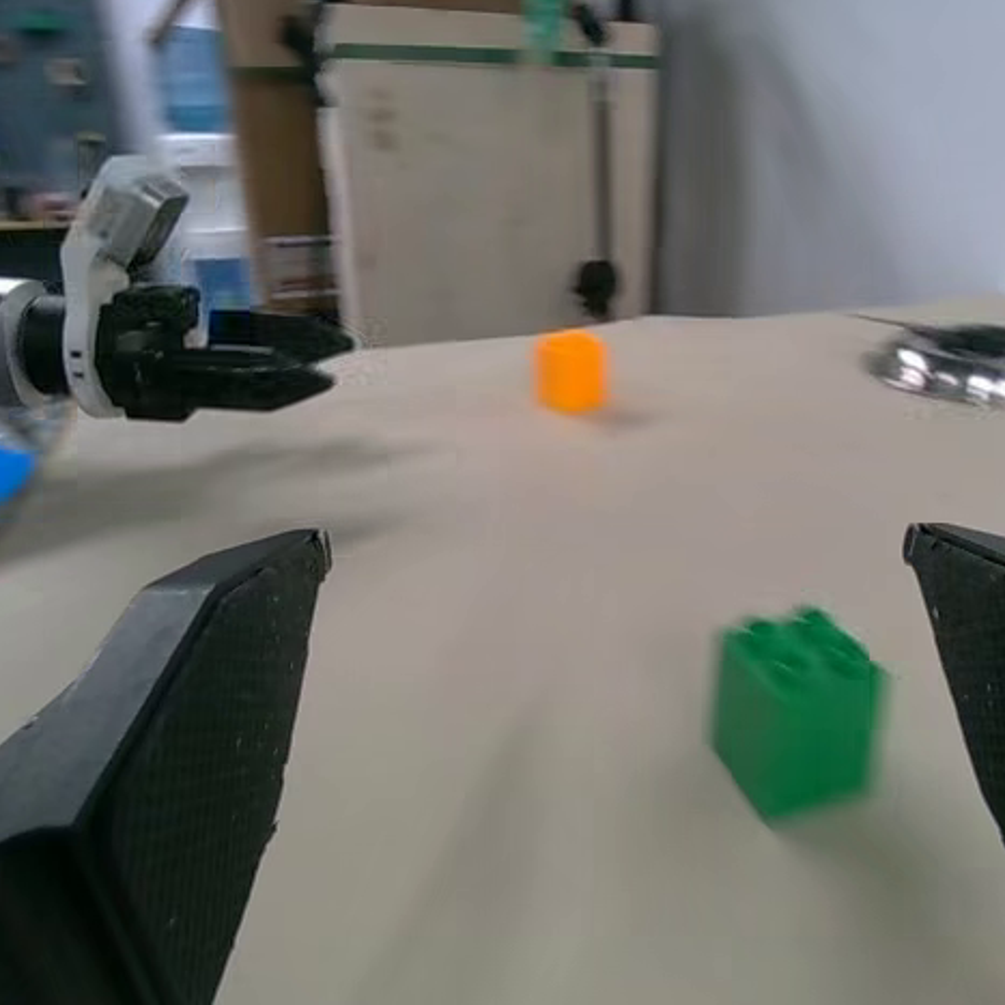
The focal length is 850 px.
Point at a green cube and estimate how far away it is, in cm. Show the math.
Position in the image: (793, 711)
Endpoints: (798, 610), (798, 814)
Apparent span = 814 - 610 = 204 px
Physical span ≈ 5.4 cm
Distance from the camera = focal length · physical span / apparent span = 850 · 5.4 / 204 = 22.5 cm
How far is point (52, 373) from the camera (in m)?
0.40
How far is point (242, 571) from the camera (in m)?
0.08
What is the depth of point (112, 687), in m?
0.06
